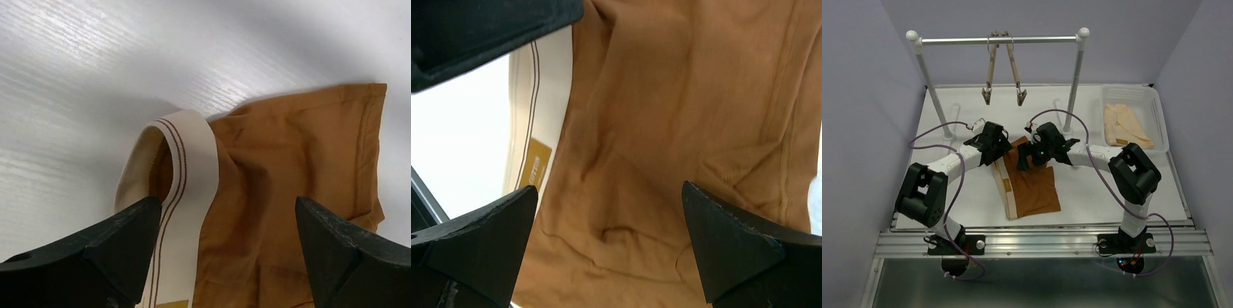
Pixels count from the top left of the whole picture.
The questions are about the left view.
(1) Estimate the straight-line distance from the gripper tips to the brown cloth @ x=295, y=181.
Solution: About 82 mm.
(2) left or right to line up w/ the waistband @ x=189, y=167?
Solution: Left, that's it.
